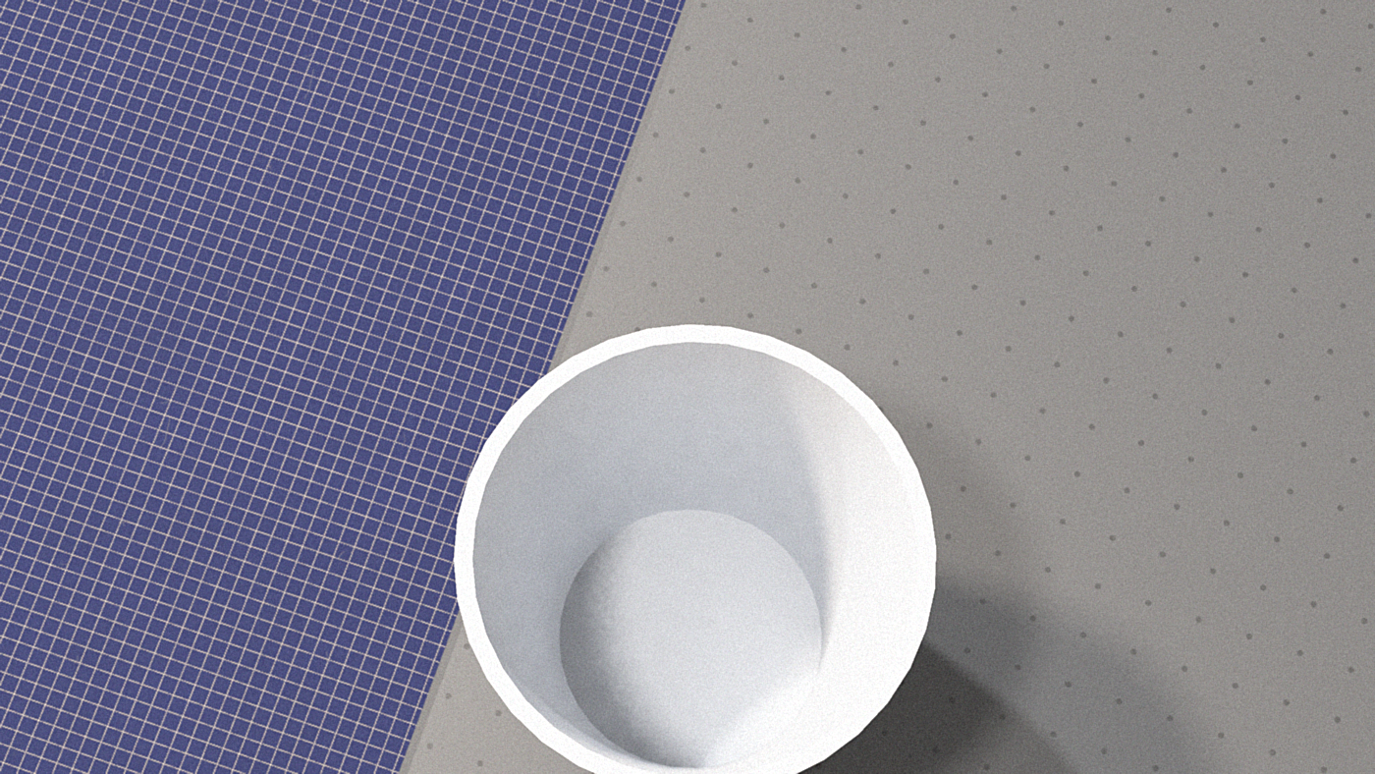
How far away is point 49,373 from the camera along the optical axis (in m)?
1.379

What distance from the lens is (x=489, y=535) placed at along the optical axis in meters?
0.472

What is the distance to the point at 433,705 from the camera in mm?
529

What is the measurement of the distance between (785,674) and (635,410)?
69mm

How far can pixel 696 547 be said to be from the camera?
0.535 metres

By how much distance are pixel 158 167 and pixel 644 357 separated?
98.2 cm

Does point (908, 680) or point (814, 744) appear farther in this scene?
point (908, 680)

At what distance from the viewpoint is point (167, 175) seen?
1.411m

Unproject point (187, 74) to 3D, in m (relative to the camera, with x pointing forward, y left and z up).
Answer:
(1.427, 0.266, 0.166)

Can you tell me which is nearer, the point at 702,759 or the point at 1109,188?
the point at 702,759

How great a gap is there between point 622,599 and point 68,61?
0.976 meters

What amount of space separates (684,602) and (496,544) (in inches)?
2.58

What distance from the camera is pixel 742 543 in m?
0.535

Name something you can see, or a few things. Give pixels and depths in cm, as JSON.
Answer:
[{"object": "cup", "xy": [694, 556], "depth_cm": 53.4}]

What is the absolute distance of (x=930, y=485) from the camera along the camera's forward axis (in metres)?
0.543

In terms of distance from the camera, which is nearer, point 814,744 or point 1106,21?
point 814,744

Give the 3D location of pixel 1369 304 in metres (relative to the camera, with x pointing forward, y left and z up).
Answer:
(0.555, -0.141, 0.017)

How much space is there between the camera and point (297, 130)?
141.9cm
